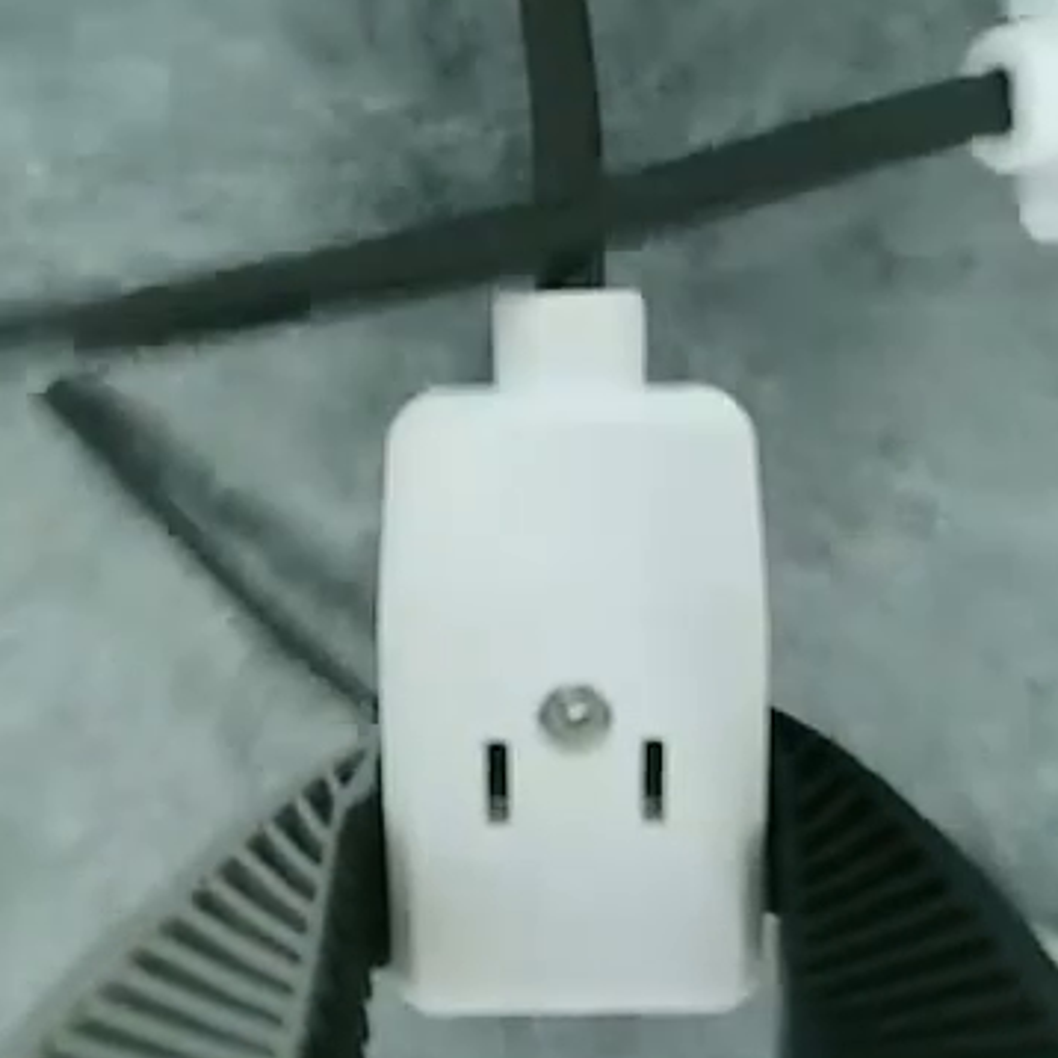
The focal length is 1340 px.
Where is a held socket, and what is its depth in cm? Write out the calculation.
Pixel: (571, 595)
Endpoints: (565, 293), (581, 1014)
Size in pixels = √((581 − 565)² + (1014 − 293)²) = 721 px
True size ≈ 5.9 cm
Depth = focal length × true size / size in pixels = 1340 × 5.9 / 721 = 11.0 cm
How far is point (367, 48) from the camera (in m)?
0.146
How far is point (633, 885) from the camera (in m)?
0.108
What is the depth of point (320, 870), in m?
0.098
